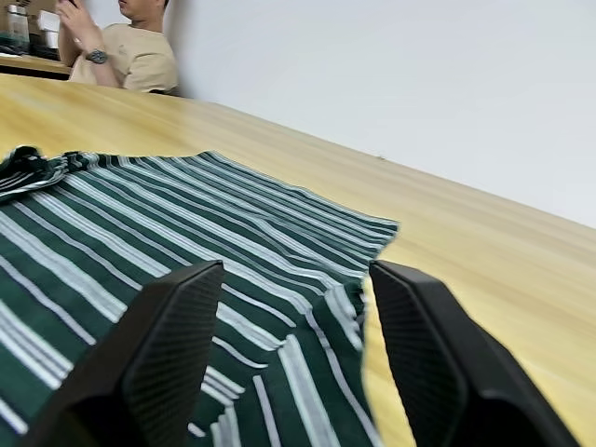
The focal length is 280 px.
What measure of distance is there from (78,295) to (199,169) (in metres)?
0.25

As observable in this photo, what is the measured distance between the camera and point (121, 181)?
280mm

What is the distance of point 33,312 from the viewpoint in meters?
0.13

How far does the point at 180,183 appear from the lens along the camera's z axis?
0.31 metres

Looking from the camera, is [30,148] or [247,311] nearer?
[247,311]

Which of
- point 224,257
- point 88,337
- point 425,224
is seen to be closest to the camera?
point 88,337

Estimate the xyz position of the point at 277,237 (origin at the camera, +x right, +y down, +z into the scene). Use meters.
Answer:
(-0.020, -0.003, 0.256)

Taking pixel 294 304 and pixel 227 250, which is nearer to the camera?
pixel 294 304

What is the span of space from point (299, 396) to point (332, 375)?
0.02 metres

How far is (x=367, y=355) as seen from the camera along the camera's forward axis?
0.16 m

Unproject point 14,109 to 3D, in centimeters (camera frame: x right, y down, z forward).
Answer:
(-42.5, -19.5, 41.2)

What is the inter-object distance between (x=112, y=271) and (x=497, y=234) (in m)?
0.47

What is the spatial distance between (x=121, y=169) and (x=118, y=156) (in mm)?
26

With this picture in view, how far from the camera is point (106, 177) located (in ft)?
0.91

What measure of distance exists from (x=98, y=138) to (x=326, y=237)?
35.4 centimetres

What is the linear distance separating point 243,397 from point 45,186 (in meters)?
0.24

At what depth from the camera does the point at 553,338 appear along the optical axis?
21.6cm

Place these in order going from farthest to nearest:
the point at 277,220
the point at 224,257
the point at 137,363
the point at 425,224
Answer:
the point at 425,224, the point at 277,220, the point at 224,257, the point at 137,363

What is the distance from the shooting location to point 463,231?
39.5cm

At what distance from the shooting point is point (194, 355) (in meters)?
0.08

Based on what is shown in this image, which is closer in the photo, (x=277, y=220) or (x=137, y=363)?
(x=137, y=363)

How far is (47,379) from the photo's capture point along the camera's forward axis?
10.9cm

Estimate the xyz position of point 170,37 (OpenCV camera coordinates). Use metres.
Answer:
(-0.494, -0.779, 1.087)
